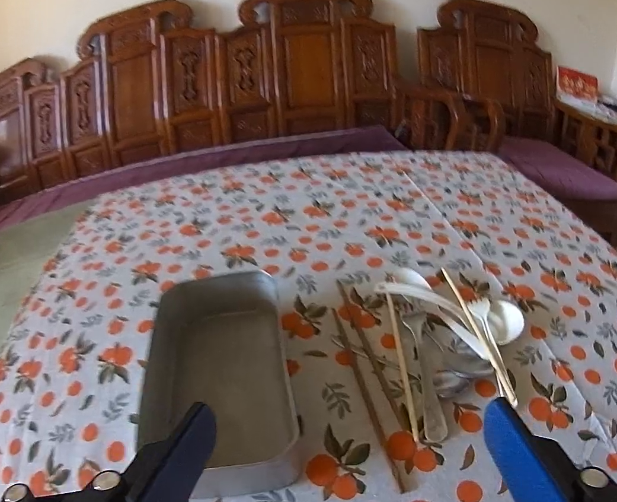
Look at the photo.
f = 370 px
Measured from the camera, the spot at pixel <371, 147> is 1.2 metres away.
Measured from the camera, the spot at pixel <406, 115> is 1.2 metres away.
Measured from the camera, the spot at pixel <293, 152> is 1.2 metres away.
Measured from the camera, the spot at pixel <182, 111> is 1.3 metres away.
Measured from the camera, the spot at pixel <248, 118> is 1.4 metres away.
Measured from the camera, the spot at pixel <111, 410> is 0.3 metres away.
